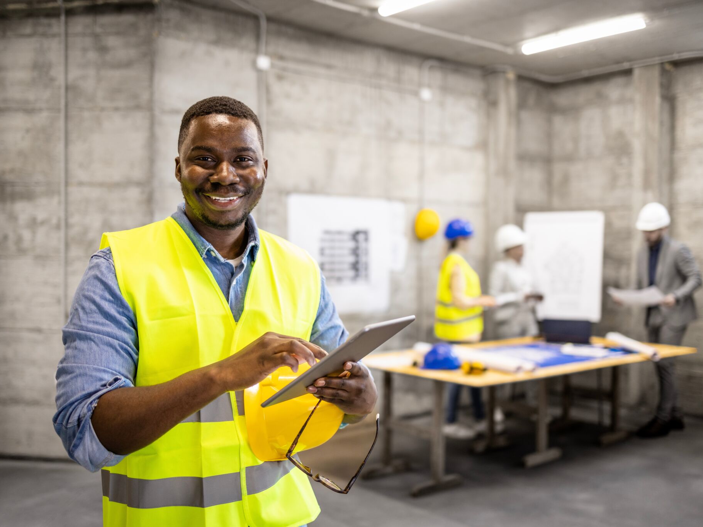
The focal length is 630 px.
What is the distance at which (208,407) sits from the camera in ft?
4.26

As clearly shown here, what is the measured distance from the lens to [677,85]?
20.7ft

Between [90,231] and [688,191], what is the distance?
18.1ft

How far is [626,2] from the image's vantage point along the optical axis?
468cm

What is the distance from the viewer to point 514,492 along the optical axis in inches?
164

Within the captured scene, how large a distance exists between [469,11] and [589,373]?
4011mm

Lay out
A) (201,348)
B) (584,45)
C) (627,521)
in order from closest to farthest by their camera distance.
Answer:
(201,348) < (627,521) < (584,45)

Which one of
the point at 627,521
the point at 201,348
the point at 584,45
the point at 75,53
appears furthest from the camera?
the point at 584,45

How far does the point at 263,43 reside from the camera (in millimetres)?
5051

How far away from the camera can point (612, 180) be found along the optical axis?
665 centimetres

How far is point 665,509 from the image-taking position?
386 centimetres

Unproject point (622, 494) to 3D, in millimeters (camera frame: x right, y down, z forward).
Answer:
(1799, 1533, 4120)

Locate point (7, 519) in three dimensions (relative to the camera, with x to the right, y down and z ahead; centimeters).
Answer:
(-201, 150, 372)

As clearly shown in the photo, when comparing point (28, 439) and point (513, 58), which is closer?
point (28, 439)

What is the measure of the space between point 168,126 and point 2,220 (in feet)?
4.65

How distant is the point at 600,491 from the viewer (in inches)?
165

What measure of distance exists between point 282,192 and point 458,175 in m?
2.12

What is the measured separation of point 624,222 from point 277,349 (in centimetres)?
621

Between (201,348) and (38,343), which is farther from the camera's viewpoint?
(38,343)

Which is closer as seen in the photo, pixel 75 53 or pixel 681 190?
pixel 75 53

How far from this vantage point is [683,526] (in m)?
3.61

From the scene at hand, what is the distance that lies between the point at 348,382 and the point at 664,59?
6200 mm

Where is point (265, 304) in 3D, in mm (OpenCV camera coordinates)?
(-185, 89, 1360)
